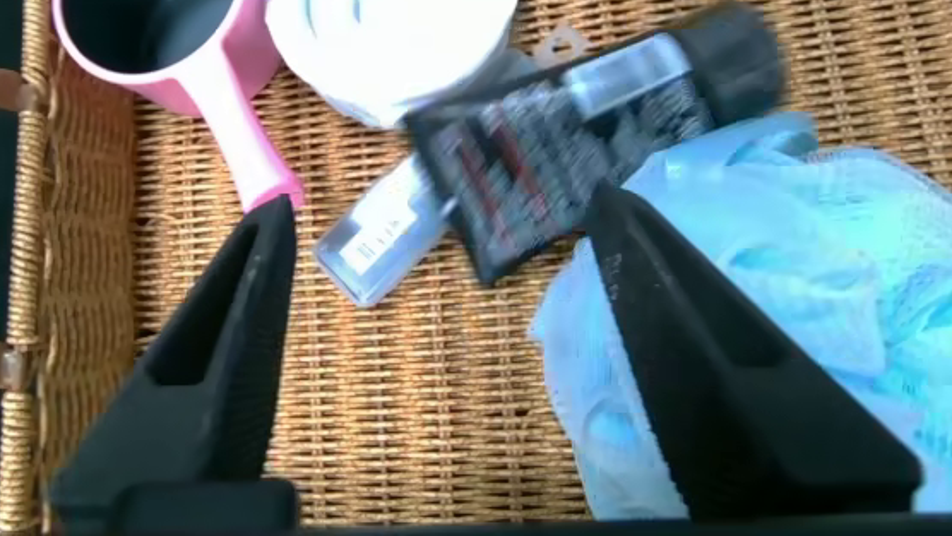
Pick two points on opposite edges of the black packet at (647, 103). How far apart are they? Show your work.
Actual size: about 12.9 cm
Endpoints: (449, 200), (776, 42)
Size in pixels = sqrt((776 - 449)^2 + (200 - 42)^2) = 363 px
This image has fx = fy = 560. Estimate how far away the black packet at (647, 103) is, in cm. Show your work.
Depth = focal length * actual size / size in pixels = 560 * 12.9 / 363 = 19.9 cm
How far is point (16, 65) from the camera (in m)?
0.31
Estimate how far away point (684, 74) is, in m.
0.20
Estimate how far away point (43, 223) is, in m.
0.22
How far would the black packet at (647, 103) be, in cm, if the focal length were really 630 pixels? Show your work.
Depth = focal length * actual size / size in pixels = 630 * 12.9 / 363 = 22.4 cm
